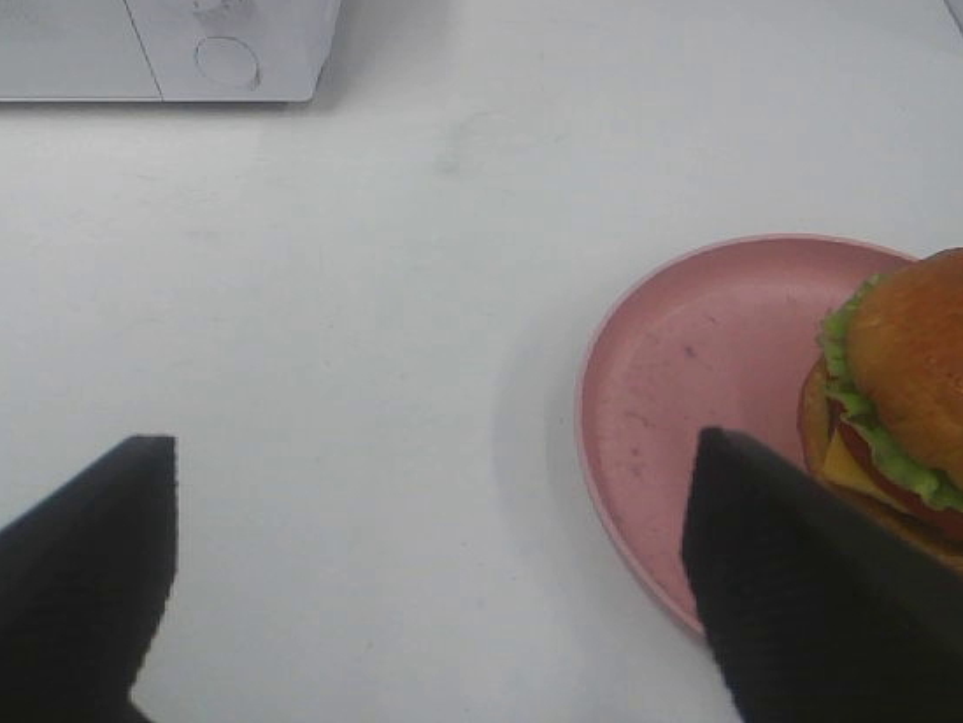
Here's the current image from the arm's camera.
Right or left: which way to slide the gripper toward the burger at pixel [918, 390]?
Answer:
right
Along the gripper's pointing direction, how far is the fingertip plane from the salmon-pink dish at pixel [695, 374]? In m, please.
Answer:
0.253 m
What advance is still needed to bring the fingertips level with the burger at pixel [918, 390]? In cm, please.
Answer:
15.7 cm
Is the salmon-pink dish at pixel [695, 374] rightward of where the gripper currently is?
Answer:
yes
